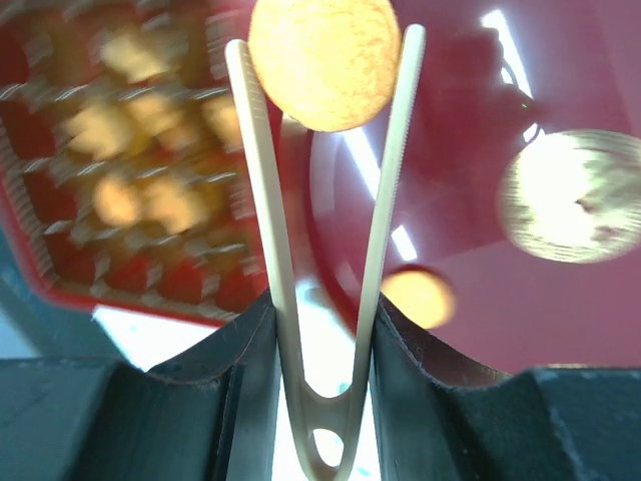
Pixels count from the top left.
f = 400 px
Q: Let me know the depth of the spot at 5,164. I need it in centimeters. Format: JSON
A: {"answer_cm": 23.9}
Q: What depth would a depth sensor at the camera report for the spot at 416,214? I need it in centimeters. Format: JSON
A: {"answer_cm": 23.0}
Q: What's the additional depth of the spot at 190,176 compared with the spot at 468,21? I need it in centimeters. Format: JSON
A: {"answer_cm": 4.2}
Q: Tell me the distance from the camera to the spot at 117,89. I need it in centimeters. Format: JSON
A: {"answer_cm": 21.1}
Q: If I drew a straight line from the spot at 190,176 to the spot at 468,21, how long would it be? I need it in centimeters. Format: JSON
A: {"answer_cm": 16.3}
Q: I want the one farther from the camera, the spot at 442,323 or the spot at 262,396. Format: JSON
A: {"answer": "spot at 442,323"}
